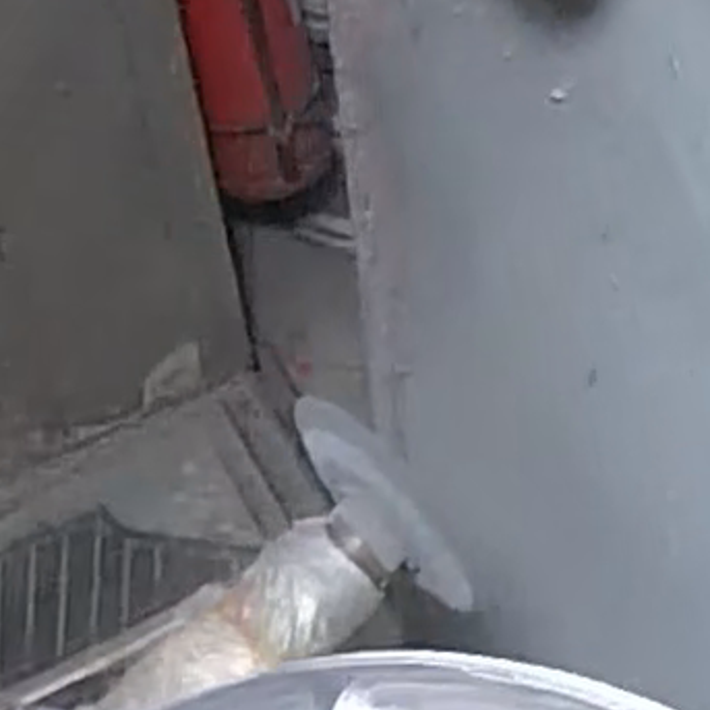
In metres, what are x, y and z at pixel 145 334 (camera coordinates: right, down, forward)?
(-0.229, -0.027, 1.535)

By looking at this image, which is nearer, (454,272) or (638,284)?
(638,284)

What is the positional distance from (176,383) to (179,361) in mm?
32

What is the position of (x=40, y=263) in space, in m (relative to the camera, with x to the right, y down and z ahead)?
(-0.327, -0.099, 1.452)

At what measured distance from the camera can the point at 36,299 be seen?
1483mm

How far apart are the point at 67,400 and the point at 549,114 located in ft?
3.30

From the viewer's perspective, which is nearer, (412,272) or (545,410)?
(545,410)

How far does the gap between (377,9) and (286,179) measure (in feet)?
2.68

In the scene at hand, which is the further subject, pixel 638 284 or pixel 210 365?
pixel 210 365

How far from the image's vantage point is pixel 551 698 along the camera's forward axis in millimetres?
328

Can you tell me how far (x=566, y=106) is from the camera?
25.11 inches

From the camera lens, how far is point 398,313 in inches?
37.16

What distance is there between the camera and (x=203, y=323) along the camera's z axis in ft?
5.06

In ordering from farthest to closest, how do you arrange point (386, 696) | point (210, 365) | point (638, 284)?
point (210, 365) → point (638, 284) → point (386, 696)

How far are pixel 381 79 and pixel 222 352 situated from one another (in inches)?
31.58

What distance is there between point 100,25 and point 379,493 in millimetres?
757

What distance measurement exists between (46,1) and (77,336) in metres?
0.41

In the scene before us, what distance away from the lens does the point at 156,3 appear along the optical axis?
50.08 inches

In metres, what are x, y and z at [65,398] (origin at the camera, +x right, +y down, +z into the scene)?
(-0.319, 0.044, 1.563)

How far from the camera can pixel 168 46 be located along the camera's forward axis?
4.253 feet

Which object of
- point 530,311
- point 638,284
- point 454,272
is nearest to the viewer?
point 638,284

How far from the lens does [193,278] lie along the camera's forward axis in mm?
1496

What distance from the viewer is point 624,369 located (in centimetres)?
69.2
